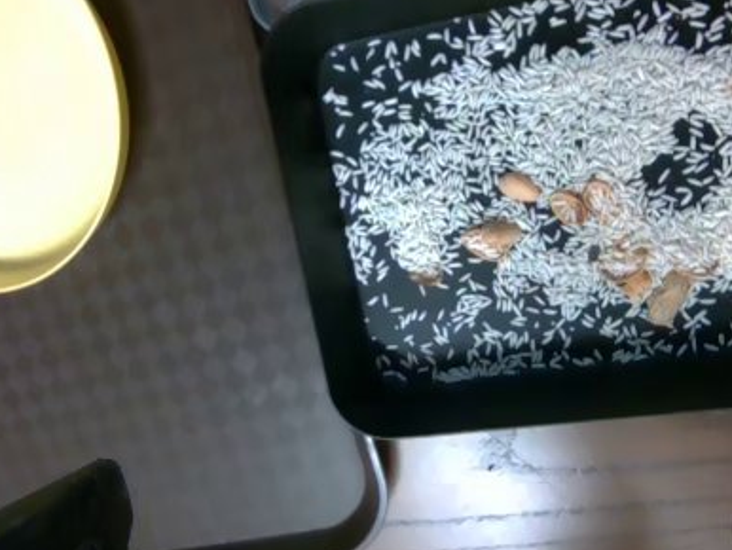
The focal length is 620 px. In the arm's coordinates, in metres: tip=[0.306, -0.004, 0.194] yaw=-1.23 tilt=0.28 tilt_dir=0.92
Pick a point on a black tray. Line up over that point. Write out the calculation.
Black tray: at (621, 403)
Going straight down, the gripper lands at: (492, 281)
Gap right in the picture ~ 0.059 m
Gap up in the picture ~ -0.050 m
Picture right, in the arm's axes = (cos(yaw), sin(yaw)) = (cos(-1.23), sin(-1.23)) = (0.334, -0.942)
Picture up, in the arm's axes = (-sin(yaw), cos(yaw)) = (0.942, 0.334)
Move = gap right * picture right + gap up * picture up = 0.059 * (0.334, -0.942) + (-0.050) * (0.942, 0.334) = (-0.027, -0.072) m
Goal = tip + move = (0.306, -0.004) + (-0.027, -0.072) = (0.279, -0.076) m
Length of the move = sqrt((-0.027)**2 + (-0.072)**2) = 0.077 m
Lined up before the move (within 0.02 m)? 0.077 >= 0.02, so no
